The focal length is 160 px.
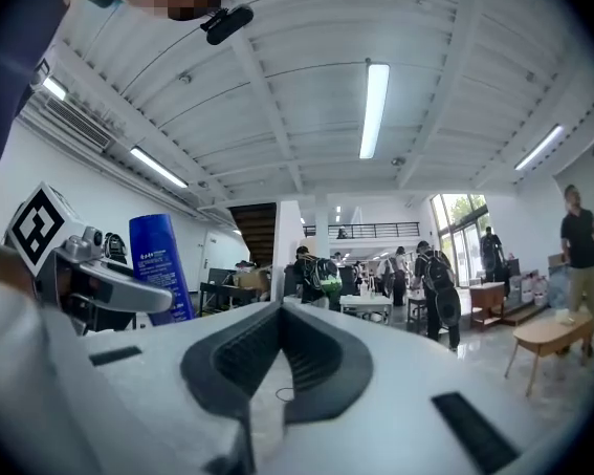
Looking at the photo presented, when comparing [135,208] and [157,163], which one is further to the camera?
[135,208]

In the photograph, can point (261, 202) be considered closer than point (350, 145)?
No

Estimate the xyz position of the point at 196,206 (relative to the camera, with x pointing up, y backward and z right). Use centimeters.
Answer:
(84.7, -382.4, -276.0)

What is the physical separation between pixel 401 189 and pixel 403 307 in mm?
2893

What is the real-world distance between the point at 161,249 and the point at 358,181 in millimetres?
3220

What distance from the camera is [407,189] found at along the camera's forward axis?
2655 millimetres

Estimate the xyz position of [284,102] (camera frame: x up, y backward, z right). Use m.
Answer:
(1.500, -1.418, -0.113)

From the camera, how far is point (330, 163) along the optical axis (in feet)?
8.061

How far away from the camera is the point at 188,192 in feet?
10.801

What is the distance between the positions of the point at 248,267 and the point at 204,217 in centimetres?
195.4

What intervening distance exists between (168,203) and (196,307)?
102.54 inches

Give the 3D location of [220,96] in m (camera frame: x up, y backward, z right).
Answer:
(1.567, -1.271, -0.827)

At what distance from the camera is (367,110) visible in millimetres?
1182

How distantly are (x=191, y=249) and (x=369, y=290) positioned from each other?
4.601 metres

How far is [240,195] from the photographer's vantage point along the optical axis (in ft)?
10.974

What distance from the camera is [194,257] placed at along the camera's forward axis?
13.838 ft

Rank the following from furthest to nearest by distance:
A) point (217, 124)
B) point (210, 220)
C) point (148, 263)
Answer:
point (210, 220)
point (217, 124)
point (148, 263)

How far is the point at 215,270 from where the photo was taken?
3238 millimetres

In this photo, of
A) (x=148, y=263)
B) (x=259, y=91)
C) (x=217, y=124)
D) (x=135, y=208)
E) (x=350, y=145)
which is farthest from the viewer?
(x=135, y=208)

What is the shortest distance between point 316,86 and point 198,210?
3.972 m

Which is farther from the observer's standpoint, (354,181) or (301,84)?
(354,181)

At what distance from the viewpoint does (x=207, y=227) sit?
4653mm

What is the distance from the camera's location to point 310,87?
1.243 metres
